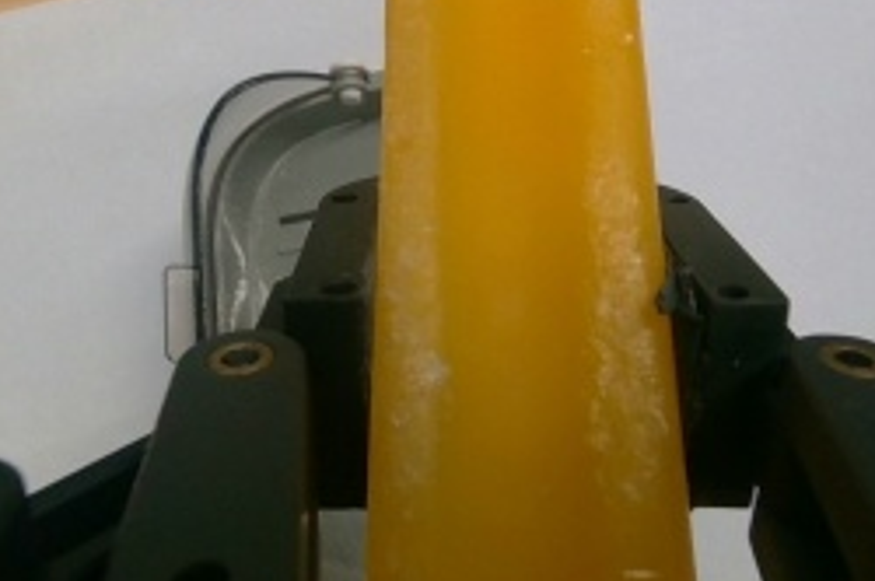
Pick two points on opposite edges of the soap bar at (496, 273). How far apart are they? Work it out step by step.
Actual size: about 3.1 cm
Endpoints: (376, 273), (663, 273)
Apparent size = 663 - 376 = 287 px
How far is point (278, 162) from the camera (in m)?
0.201
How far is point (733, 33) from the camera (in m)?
0.267
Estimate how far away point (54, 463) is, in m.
0.198
